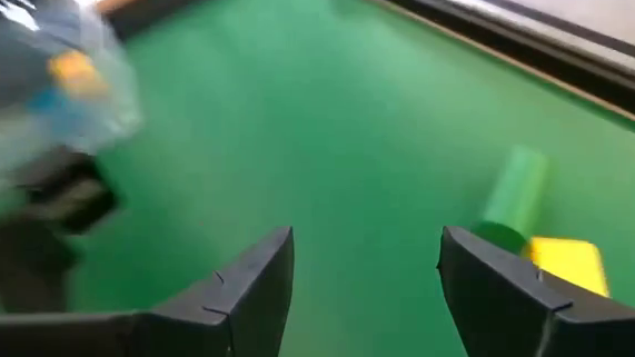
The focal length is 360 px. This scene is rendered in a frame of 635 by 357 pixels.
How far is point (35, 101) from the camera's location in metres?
0.429

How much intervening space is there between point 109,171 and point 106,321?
0.345 meters

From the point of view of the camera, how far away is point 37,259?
17.5cm

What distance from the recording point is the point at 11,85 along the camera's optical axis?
0.410 m

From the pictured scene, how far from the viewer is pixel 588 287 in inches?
6.83

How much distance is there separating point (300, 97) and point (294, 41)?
3.59 inches

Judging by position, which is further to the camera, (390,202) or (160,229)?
(160,229)

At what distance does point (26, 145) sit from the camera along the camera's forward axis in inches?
13.03

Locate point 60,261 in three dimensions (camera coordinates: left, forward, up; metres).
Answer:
(0.129, 0.186, -0.042)

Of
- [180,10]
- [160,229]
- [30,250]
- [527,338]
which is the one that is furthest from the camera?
[180,10]

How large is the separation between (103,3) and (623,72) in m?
0.570

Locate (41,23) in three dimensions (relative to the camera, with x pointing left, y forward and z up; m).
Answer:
(0.297, 0.401, 0.167)

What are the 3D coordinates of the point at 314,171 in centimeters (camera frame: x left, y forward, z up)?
(0.2, 29.0, 0.5)

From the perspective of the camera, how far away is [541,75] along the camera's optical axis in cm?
30.0

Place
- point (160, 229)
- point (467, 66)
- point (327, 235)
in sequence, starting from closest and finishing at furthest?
point (327, 235), point (160, 229), point (467, 66)

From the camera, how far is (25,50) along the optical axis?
397 mm

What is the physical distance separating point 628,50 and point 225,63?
0.380m

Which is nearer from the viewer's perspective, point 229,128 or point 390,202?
point 390,202

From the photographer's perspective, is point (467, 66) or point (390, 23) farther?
point (390, 23)

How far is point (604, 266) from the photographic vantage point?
0.206 metres

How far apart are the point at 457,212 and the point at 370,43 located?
0.208 metres

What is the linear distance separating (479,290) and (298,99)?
28.8cm

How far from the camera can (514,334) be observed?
6.6cm
